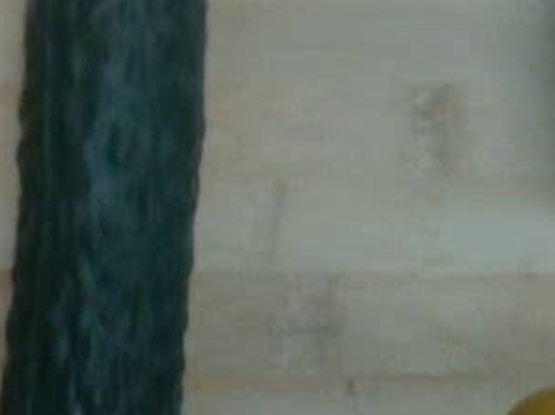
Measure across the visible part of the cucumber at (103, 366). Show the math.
Actual size: about 3.3 cm
Edges: (7, 361), (182, 371)
Size in pixels = sqrt((182 - 7)^2 + (371 - 361)^2) = 175 px
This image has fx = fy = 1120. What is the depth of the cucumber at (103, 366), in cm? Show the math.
Distance = focal length * actual size / size in pixels = 1120 * 3.3 / 175 = 21.1 cm
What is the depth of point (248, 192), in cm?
25.8
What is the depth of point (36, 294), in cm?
22.0
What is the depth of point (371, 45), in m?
0.264
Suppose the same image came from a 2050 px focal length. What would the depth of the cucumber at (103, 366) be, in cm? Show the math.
Distance = focal length * actual size / size in pixels = 2050 * 3.3 / 175 = 38.7 cm
